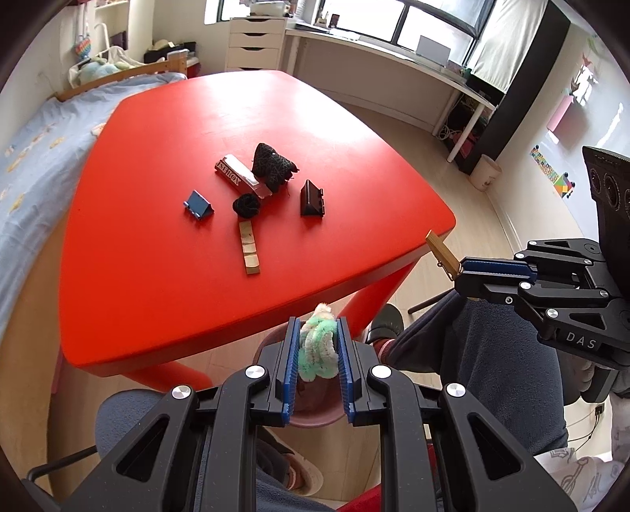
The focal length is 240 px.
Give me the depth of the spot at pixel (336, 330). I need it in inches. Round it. approx. 4 in
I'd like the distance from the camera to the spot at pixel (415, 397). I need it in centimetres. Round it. approx. 6 cm
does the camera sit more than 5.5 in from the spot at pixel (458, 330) yes
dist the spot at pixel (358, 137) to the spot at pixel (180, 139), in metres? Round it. approx. 0.30 m
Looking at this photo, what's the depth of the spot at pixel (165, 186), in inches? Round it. approx. 9 in
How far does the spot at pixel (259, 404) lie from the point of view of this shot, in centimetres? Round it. approx. 7 cm
